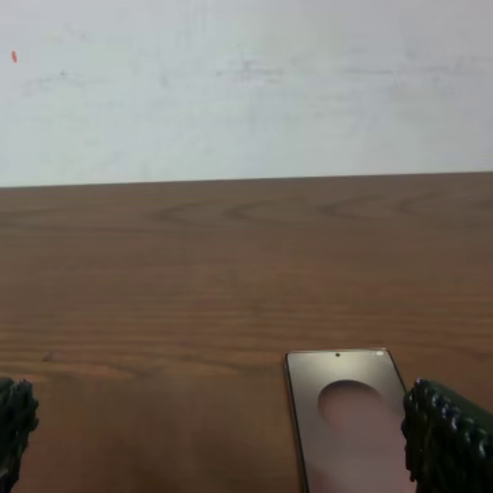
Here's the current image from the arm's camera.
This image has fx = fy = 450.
Q: lateral offset of the phone at (345, 382) from the end effector's fingertips. Answer in a sentence. With respect to the gripper tips, the lateral displacement of the phone at (345, 382) is 3.4 inches right.
How much further along its pointing direction must the tool tip go to reach the level of the phone at (345, 382)? Answer in a sentence. Looking down the gripper's axis, the fingertips are behind the phone at (345, 382) by 6.3 inches.
